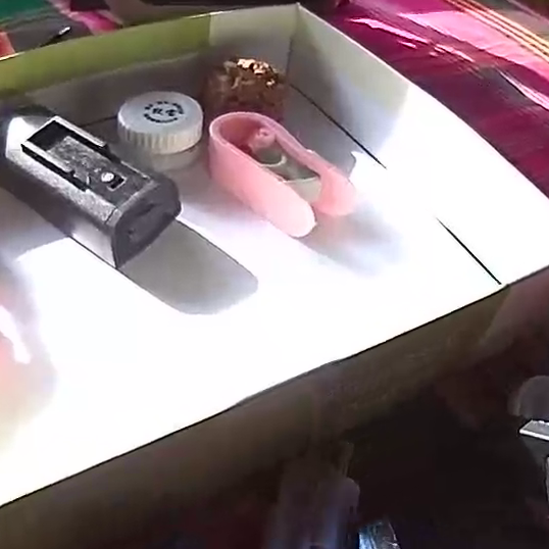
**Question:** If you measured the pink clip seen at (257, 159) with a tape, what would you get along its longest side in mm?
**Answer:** 46

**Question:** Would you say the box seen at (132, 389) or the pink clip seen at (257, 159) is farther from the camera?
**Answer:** pink clip

